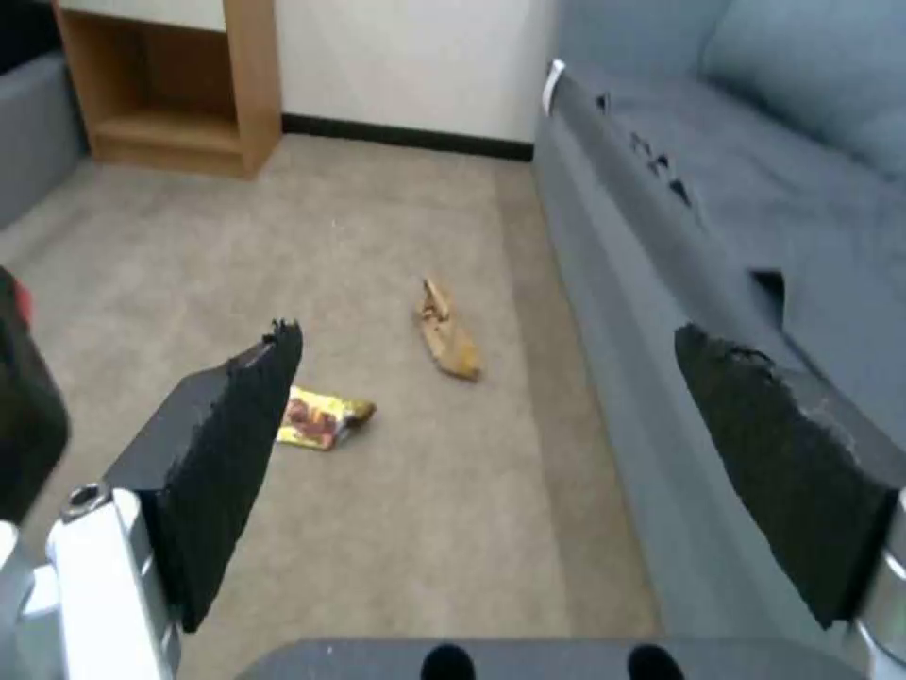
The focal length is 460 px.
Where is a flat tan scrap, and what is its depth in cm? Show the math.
Pixel: (445, 336)
Edge pixels: (423, 298), (471, 381)
Size in the image = sqrt((471 - 423)^2 + (381 - 298)^2) = 96 px
Real size: about 16.3 cm
Distance from the camera = focal length * real size / size in the image = 460 * 16.3 / 96 = 78.1 cm
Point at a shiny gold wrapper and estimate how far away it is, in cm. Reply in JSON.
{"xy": [322, 420], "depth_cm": 68.5}
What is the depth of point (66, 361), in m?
0.724
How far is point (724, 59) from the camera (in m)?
1.124
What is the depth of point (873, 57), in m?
0.770
